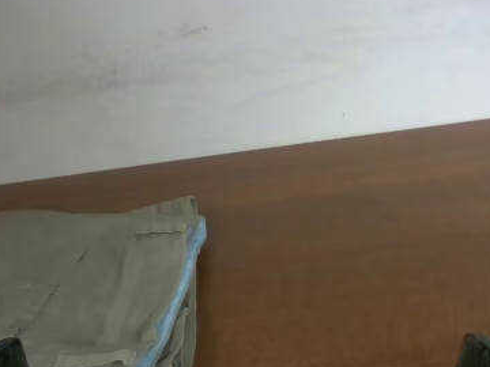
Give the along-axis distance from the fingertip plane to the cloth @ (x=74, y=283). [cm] 23.6
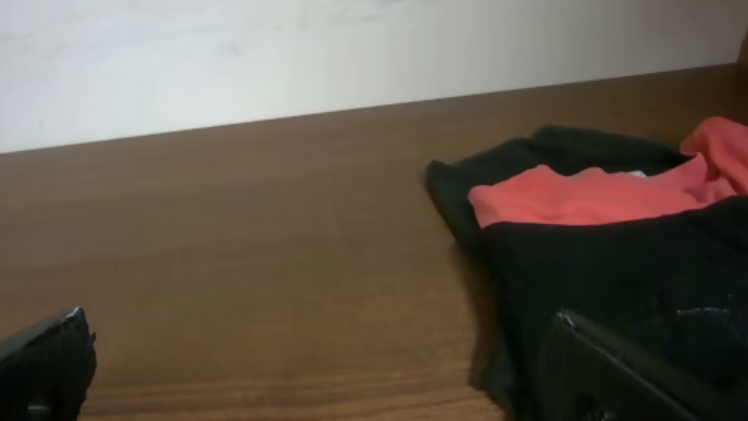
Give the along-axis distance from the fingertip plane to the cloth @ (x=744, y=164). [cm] 27.6
